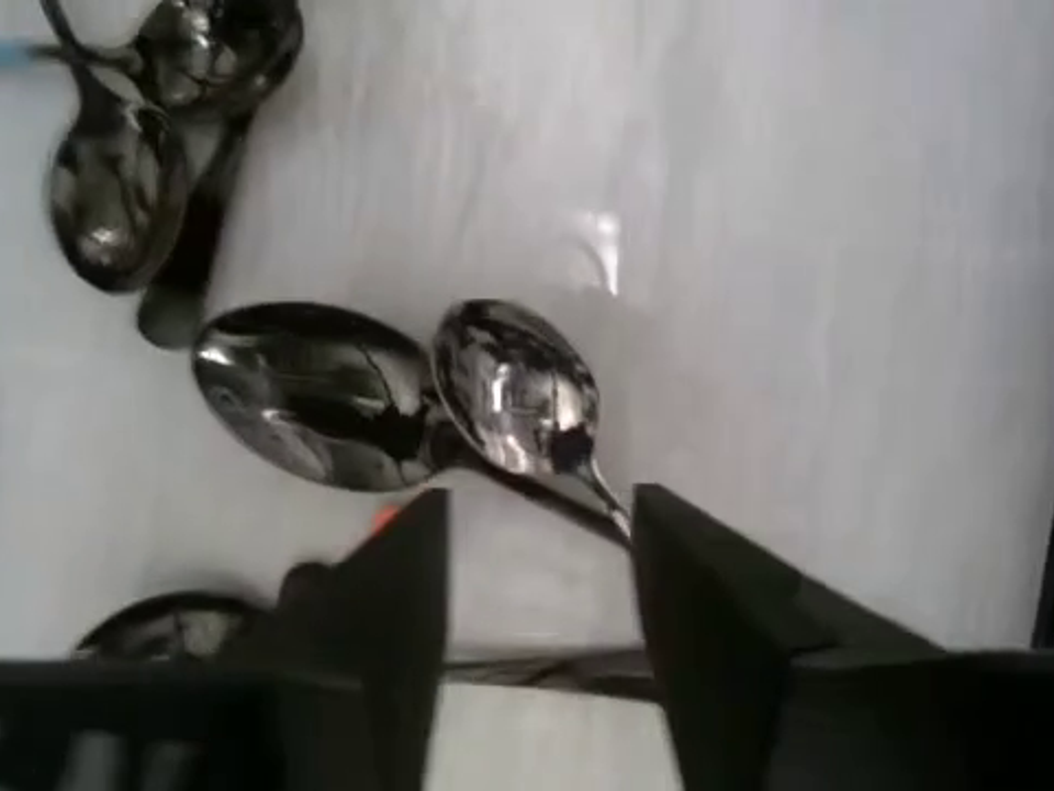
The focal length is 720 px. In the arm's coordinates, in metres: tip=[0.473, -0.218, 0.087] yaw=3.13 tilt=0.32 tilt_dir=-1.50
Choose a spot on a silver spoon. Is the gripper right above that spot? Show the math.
Silver spoon: pixel (521, 372)
Spot straight below the gripper: (507, 455)
Offset right in the picture ~ 0.001 m
Offset up in the picture ~ 0.023 m
Picture right, in the arm's axes = (cos(yaw), sin(yaw)) = (cos(3.13), sin(3.13)) = (-1.000, 0.012)
Picture up, in the arm's axes = (-sin(yaw), cos(yaw)) = (-0.012, -1.000)
Move = offset right * picture right + offset up * picture up = 0.001 * (-1.000, 0.012) + 0.023 * (-0.012, -1.000) = (-0.001, -0.023) m
Goal = tip + move = (0.473, -0.218) + (-0.001, -0.023) = (0.472, -0.241) m
Distance to move = sqrt((-0.001)**2 + (-0.023)**2) = 0.023 m
Lined up (within 0.02 m)? 0.023 >= 0.02, so no
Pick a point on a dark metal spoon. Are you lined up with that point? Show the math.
Dark metal spoon: pixel (310, 374)
Spot straight below the gripper: (507, 455)
Offset right in the picture ~ -0.048 m
Offset up in the picture ~ 0.021 m
Picture right, in the arm's axes = (cos(yaw), sin(yaw)) = (cos(3.13), sin(3.13)) = (-1.000, 0.012)
Picture up, in the arm's axes = (-sin(yaw), cos(yaw)) = (-0.012, -1.000)
Move = offset right * picture right + offset up * picture up = -0.048 * (-1.000, 0.012) + 0.021 * (-0.012, -1.000) = (0.048, -0.022) m
Goal = tip + move = (0.473, -0.218) + (0.048, -0.022) = (0.521, -0.240) m
Distance to move = sqrt(0.048**2 + (-0.022)**2) = 0.053 m
Lined up (within 0.02 m)? 0.053 >= 0.02, so no
